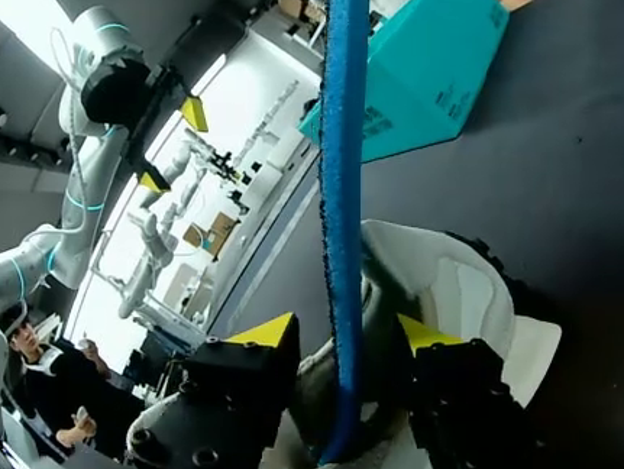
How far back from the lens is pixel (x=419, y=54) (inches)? 11.5 inches
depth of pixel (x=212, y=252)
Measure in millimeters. 4471 millimeters
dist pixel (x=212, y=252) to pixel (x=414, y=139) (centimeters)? 443.2 centimeters
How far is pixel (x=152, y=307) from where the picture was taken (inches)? 69.3 inches
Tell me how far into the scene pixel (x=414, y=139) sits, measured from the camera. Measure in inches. 15.2 inches
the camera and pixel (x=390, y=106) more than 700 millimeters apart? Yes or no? no
